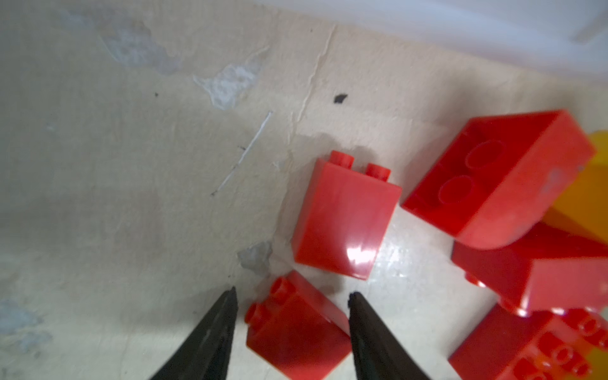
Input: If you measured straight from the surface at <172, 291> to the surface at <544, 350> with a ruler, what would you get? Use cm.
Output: 17.1cm or so.
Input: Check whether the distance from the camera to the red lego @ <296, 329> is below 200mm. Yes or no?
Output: Yes
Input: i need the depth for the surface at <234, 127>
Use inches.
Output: 3.4in, roughly.
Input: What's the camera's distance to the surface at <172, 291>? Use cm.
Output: Looks like 9.6cm.
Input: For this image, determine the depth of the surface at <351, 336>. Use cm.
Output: It's roughly 9.3cm from the lens.
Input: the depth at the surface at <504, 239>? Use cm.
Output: It's about 7.0cm away.
